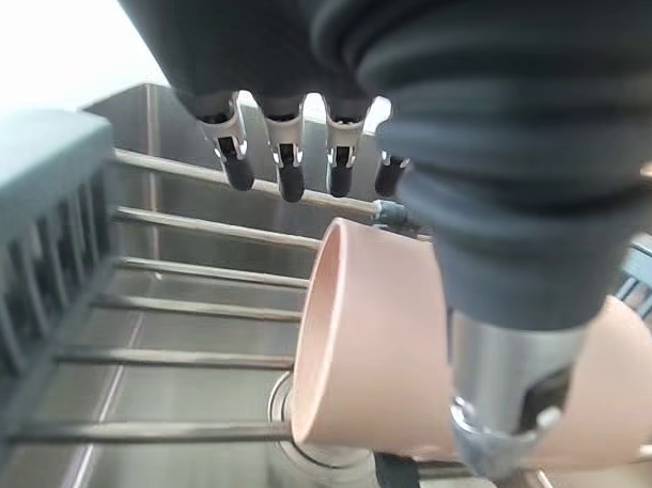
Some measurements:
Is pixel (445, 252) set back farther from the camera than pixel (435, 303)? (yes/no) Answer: No
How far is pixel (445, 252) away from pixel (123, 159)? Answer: 20.4 cm
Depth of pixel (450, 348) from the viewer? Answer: 7.7 cm
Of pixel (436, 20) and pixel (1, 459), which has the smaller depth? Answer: Pixel (436, 20)
